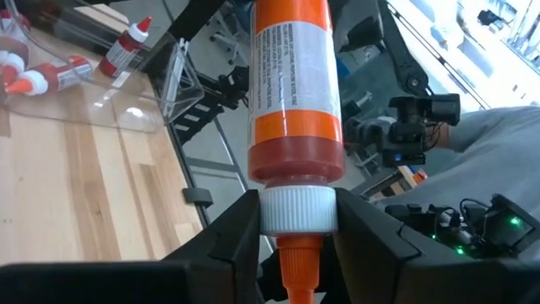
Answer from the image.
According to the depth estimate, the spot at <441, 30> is 401.4 centimetres from the camera.
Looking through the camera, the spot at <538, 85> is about 342.6 centimetres away.
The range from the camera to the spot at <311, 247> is 9.3 centimetres.
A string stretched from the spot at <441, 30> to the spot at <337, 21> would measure 480.3 centimetres.
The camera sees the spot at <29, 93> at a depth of 33.1 centimetres.
